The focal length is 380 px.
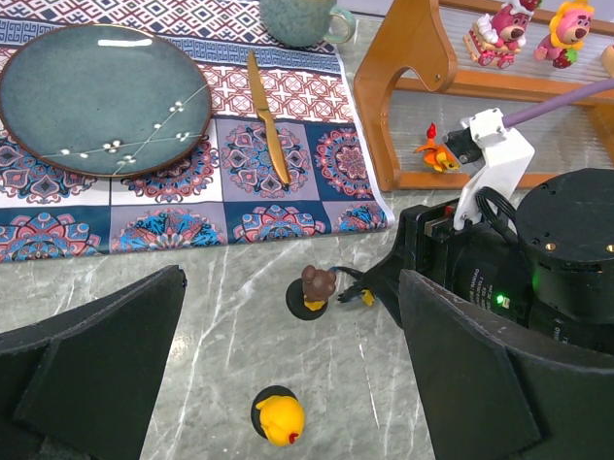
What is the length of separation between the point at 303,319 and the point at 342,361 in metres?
0.059

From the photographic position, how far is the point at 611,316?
0.592ft

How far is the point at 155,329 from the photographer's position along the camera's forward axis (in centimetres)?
12.2

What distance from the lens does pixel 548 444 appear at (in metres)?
0.061

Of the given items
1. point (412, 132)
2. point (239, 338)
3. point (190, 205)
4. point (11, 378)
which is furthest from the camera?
point (412, 132)

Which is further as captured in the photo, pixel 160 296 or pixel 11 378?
pixel 160 296

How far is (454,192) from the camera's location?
53.3 cm

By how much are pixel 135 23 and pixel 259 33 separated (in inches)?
6.58

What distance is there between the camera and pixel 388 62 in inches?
18.38

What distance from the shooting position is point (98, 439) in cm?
8.9

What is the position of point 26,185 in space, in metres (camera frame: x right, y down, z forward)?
(-0.280, -0.044, 0.375)

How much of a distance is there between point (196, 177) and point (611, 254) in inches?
14.88

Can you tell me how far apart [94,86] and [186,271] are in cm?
24.1

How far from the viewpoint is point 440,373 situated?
0.102m

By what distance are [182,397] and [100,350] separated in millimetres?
287

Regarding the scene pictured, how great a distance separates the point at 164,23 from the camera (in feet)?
1.672

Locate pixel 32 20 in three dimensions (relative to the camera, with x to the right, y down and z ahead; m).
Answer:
(-0.331, -0.253, 0.454)

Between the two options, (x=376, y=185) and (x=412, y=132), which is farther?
(x=412, y=132)

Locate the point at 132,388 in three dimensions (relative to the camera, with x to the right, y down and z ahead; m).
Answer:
(-0.049, 0.045, 0.106)

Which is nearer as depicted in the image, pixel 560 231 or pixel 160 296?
pixel 160 296

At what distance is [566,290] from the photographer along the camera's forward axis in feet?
0.589

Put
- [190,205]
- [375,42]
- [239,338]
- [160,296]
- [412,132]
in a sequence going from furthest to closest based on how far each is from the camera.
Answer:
1. [412,132]
2. [375,42]
3. [190,205]
4. [239,338]
5. [160,296]

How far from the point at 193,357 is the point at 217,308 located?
5.1 centimetres
